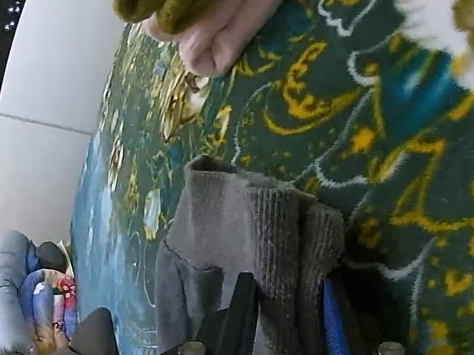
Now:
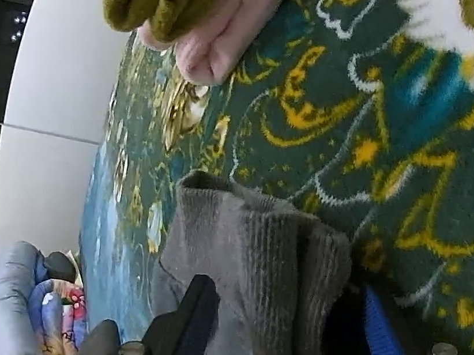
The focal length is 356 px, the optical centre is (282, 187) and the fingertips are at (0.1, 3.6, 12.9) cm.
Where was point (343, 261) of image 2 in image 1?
[337, 235]
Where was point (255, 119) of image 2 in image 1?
[257, 109]
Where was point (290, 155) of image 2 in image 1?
[291, 142]
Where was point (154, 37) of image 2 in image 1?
[161, 29]
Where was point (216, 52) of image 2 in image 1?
[219, 45]
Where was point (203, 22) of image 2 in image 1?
[207, 17]
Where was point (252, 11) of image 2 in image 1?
[255, 8]
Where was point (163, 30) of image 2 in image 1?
[170, 23]
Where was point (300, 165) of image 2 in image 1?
[300, 152]
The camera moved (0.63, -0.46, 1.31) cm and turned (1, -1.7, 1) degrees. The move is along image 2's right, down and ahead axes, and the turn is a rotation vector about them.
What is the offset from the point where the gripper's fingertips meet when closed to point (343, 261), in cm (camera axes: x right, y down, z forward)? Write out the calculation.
Match in image 1: (337, 235)
Lens distortion: small
Corrected for the turn = (337, 235) rotated by (-1, 1.7, -1) degrees = (349, 241)
Parallax in y = 241 − 261 = -20 px
Pixels from centre = 241 − 187 = 54 px
Depth = (focal length × move down − pixels from centre × move ahead) ÷ parallax = (356 × (-0.46) − 54 × 1.31) ÷ (-20) = (-163.76 − 70.74) ÷ (-20) = -234.5 ÷ (-20) = 11.7 cm
Right of the camera = (x − centre x) × depth ÷ focal length = (343 − 282) × 11.7 ÷ 356 = 2.0 cm
Down from the camera = (y − centre y) × depth ÷ focal length = (261 − 187) × 11.7 ÷ 356 = 2.4 cm
From the fingertips = (right, down, depth) − fingertips = (2.0, 2.4, 11.7) − (0.1, 3.6, 12.9) = (1.9, -1.2, -1.2) cm
Would the fingertips close on that exact spot? maybe
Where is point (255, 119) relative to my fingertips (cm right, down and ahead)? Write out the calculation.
Match in image 1: (257, 109)
Lens distortion: too large to triangulate
Depth ≈ 22.4 cm
Right of the camera = (x − centre x) × depth ÷ focal length = (255 − 282) × 22.4 ÷ 356 = -1.7 cm
Down from the camera = (y − centre y) × depth ÷ focal length = (119 − 187) × 22.4 ÷ 356 = -4.3 cm
From the fingertips = (right, down, depth) − fingertips = (-1.7, -4.3, 22.4) − (0.1, 3.6, 12.9) = (-1.8, -7.9, 9.5) cm
Would the fingertips close on that exact spot? no
